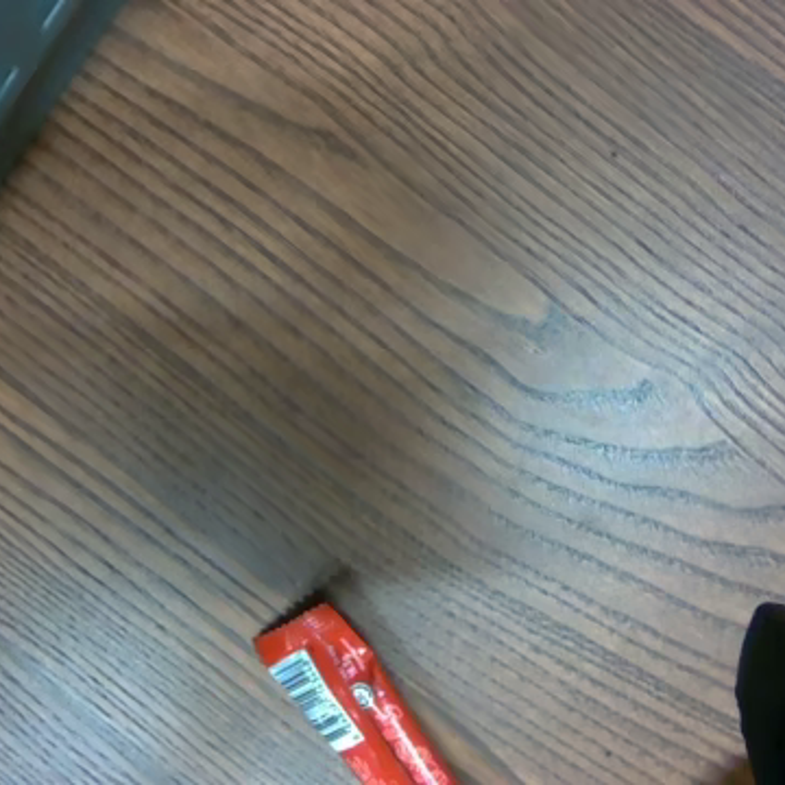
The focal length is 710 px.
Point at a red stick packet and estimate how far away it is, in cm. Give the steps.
Pixel: (315, 653)
Endpoints: (323, 736), (390, 682)
Apparent span = √((390 − 323)² + (736 − 682)²) = 86 px
Physical span ≈ 2.6 cm
Depth = focal length × physical span / apparent span = 710 × 2.6 / 86 = 21.5 cm
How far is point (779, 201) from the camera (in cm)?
21.2
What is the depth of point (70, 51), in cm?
20.2
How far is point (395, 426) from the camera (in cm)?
22.2
